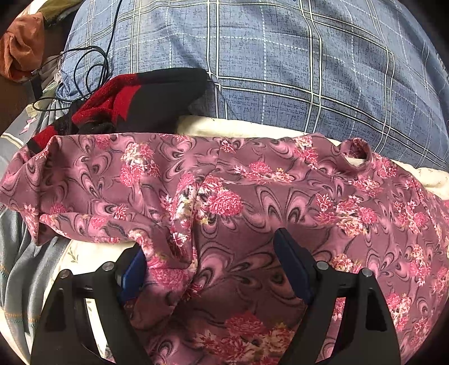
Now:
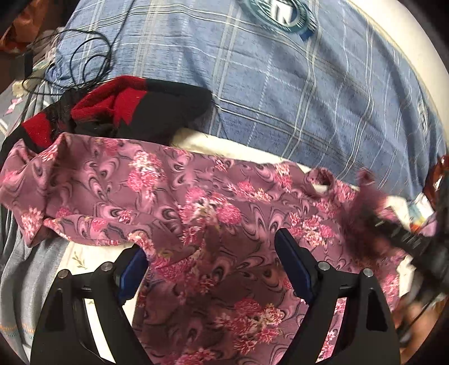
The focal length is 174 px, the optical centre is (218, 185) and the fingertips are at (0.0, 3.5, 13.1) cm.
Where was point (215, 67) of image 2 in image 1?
[207, 46]
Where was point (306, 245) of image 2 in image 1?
[339, 236]
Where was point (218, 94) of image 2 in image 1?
[215, 72]
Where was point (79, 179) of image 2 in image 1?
[73, 176]
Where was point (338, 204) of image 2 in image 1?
[379, 182]
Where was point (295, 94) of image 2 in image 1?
[301, 55]
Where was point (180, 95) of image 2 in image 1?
[174, 81]
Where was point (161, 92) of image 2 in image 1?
[154, 83]
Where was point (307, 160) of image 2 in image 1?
[336, 132]
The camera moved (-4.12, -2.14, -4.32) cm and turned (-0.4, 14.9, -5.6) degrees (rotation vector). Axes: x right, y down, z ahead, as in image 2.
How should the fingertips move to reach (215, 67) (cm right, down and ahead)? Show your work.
In image 1: (207, 46)
Lens distortion: large, but it mostly cancels out here
Without the rotation = (207, 46) rotated by (0.4, -14.9, 5.6) degrees = (174, 35)
Shift in x = 174 - 215 = -41 px
Pixels from centre = 174 - 218 = -44 px
Depth = (focal length * move right - pixels from centre * move ahead) / shift = (174 * (-4.12) - (-44) * (-4.32)) / (-41) = (-716.88 - 190.08) / (-41) = -906.96 / (-41) = 22.1 cm
Right of the camera: about -0.4 cm
Down from the camera: about -17.9 cm
Offset = (right, down, depth) - fingertips = (-0.4, -17.9, 22.1) - (0.0, 3.5, 13.1) = (-0.4, -21.4, 9.0) cm
Between the fingers? no
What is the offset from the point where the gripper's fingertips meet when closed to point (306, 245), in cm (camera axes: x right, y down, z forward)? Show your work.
In image 1: (339, 236)
Lens distortion: too large to triangulate
Depth: about 17.9 cm
Right of the camera: about 10.5 cm
Down from the camera: about 7.3 cm
Offset = (right, down, depth) - fingertips = (10.5, 7.3, 17.9) - (0.0, 3.5, 13.1) = (10.5, 3.8, 4.8) cm
Between the fingers? no
